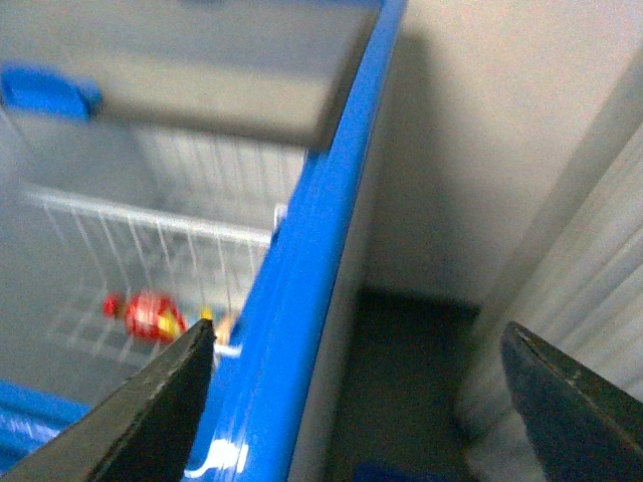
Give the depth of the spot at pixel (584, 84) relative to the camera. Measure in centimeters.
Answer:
53.8
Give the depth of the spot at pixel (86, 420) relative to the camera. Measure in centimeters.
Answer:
6.5
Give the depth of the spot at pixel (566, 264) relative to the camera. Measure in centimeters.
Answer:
54.4
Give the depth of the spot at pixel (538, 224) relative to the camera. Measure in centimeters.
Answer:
68.9
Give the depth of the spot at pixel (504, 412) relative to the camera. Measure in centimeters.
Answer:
8.4
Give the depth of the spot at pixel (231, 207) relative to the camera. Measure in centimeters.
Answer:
67.7
